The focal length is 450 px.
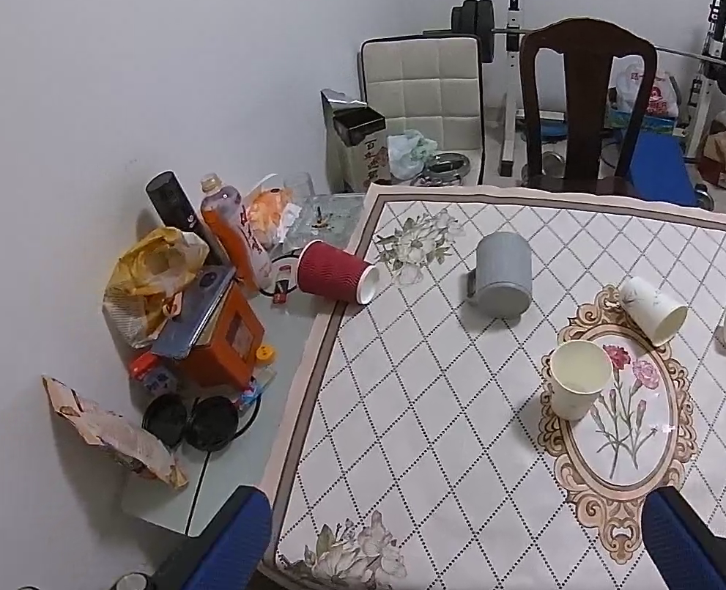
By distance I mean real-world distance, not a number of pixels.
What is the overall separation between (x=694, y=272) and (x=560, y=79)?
6.576 ft

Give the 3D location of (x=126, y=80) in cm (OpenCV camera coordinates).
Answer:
(-38.7, -34.4, 58.3)

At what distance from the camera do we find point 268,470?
0.56 metres

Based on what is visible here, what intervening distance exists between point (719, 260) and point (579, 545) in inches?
22.53

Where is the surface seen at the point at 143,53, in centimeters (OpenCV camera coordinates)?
(-37.8, -40.0, 60.1)

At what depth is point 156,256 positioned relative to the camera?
25.27 inches

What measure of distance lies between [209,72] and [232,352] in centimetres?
54.5

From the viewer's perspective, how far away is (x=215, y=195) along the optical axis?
0.67 meters

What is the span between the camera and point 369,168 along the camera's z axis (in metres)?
1.31

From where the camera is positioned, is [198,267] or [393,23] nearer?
[198,267]

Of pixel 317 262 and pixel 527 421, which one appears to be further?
pixel 317 262

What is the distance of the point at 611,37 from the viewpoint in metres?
1.03

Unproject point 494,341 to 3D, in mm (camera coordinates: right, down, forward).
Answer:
(185, 64, 613)

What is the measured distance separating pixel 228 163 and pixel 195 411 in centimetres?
50.4

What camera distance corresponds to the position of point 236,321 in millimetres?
645

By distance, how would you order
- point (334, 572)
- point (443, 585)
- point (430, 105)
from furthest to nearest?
point (430, 105)
point (334, 572)
point (443, 585)

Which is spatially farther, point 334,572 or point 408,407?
point 408,407

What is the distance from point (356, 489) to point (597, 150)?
1279mm

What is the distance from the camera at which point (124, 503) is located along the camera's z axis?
58.2cm

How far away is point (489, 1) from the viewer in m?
1.72

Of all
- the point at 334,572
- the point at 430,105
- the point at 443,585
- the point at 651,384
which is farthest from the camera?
the point at 430,105

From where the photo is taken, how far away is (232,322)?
638 millimetres

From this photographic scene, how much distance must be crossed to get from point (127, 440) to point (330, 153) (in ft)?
3.42
